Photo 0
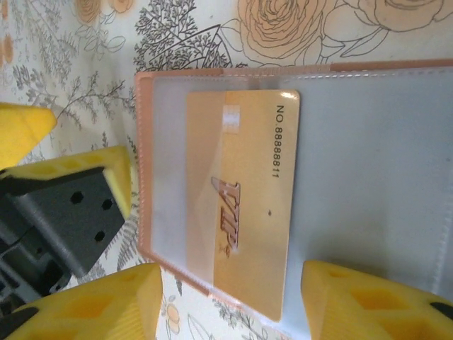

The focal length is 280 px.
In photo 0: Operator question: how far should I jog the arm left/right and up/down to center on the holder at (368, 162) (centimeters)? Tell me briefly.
Correction is 4.1 centimetres right and 3.9 centimetres up.
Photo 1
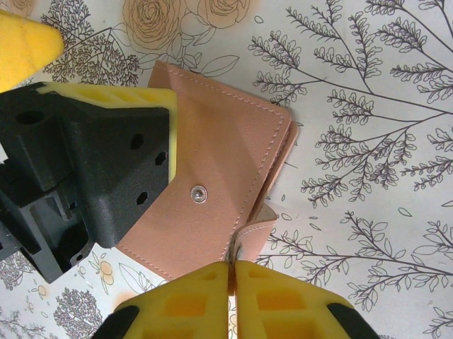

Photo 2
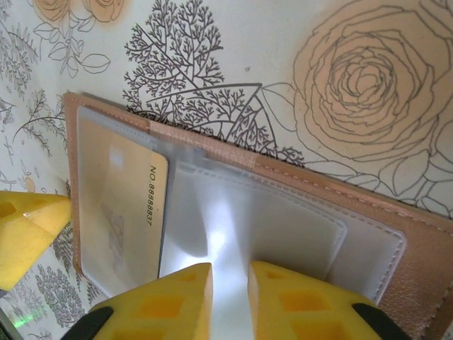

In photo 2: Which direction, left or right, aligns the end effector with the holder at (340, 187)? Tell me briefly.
It's right for the holder at (340, 187).
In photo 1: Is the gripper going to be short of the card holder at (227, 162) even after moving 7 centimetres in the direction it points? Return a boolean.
false
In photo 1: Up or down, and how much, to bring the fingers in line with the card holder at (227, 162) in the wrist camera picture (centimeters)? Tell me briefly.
Shift 1.9 centimetres up to line up.
